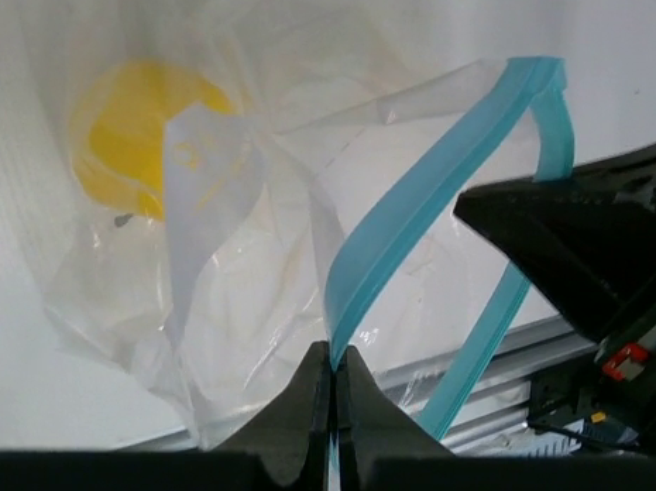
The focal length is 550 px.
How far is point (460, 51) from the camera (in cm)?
37.4
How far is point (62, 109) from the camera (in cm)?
29.2
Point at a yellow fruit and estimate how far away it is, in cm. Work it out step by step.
Location: (119, 119)
Opposite edges: (93, 199), (181, 68)
Size in the image = √((181 − 93)² + (199 − 68)²) = 158 px
True size ≈ 8.9 cm
Depth = focal length × true size ÷ size in the image = 550 × 8.9 ÷ 158 = 31.0 cm
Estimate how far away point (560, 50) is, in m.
0.41
